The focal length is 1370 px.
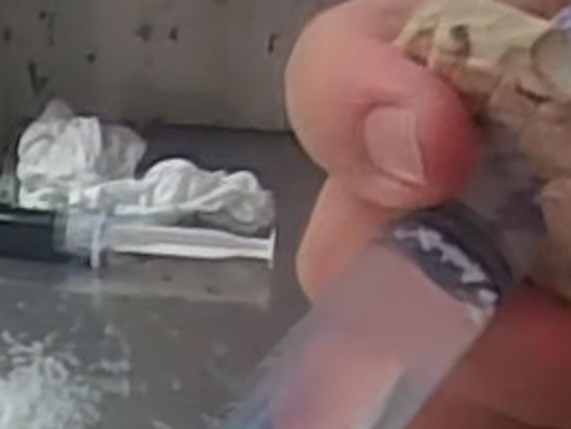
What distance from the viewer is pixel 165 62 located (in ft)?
1.930

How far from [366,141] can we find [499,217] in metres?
0.018

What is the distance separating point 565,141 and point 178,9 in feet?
1.403

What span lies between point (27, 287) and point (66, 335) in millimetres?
34

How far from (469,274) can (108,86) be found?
449 mm

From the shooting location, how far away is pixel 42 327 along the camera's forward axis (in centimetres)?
51.6

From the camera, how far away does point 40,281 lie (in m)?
0.539

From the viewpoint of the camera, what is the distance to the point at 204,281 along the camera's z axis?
538mm

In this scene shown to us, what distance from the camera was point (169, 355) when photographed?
0.505 meters

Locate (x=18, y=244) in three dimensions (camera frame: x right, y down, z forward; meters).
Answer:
(-0.106, 0.012, 0.538)

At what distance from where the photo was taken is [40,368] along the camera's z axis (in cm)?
49.6

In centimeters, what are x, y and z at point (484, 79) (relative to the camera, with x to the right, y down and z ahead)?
(2.2, -1.5, 15.6)

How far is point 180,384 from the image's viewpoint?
49.8 cm

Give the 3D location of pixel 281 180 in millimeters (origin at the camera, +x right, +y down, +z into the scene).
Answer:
(-2, -15, 594)

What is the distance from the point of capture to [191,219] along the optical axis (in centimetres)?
54.3

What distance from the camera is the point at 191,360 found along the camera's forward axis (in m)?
0.507

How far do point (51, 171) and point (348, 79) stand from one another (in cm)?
40.1

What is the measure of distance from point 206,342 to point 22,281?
0.266ft
